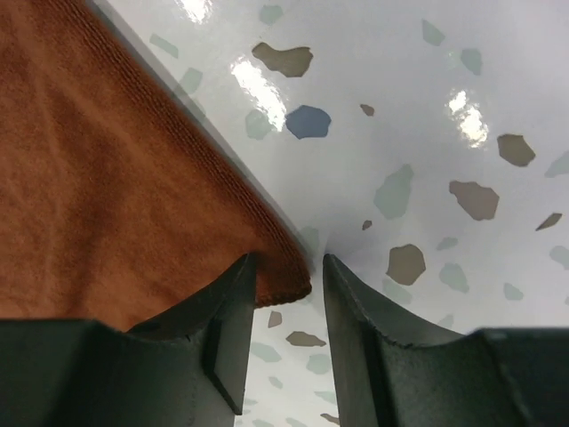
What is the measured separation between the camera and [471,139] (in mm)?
113

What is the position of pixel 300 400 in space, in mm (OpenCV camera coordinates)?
(6, 112, 214)

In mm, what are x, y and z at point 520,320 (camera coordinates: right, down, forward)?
(98, 44, 148)

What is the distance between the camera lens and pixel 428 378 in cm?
4.2

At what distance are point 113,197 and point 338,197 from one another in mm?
93

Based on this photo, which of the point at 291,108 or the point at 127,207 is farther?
the point at 127,207

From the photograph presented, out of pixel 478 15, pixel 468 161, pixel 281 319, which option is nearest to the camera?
pixel 478 15

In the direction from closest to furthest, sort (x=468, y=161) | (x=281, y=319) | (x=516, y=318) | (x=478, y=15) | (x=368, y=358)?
(x=368, y=358) → (x=478, y=15) → (x=468, y=161) → (x=516, y=318) → (x=281, y=319)

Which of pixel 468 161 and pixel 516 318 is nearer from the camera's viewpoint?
pixel 468 161

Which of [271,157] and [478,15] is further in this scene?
[271,157]

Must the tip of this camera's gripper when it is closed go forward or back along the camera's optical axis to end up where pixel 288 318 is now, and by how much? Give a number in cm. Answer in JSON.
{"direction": "forward", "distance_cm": 2.7}

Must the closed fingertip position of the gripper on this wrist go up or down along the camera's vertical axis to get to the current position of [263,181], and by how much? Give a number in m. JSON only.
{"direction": "up", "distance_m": 0.032}

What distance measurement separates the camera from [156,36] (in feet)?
0.381

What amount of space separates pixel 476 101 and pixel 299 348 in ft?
0.467

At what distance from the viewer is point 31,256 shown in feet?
0.581

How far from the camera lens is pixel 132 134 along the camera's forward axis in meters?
0.128

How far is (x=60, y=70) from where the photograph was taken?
4.74 inches

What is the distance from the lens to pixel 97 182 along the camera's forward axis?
0.466 feet

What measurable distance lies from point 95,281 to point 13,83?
0.307 ft

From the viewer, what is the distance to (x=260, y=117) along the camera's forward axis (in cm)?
12.4

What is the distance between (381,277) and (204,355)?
10.6 cm

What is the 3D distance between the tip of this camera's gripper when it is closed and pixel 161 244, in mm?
57

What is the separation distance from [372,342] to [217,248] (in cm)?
10.1

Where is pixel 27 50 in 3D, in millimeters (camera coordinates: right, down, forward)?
(-92, -58, 120)

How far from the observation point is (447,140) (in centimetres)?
11.5

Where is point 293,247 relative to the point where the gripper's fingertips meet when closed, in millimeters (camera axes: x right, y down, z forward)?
(2, -6, 0)

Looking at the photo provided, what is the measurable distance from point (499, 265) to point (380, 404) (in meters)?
0.102
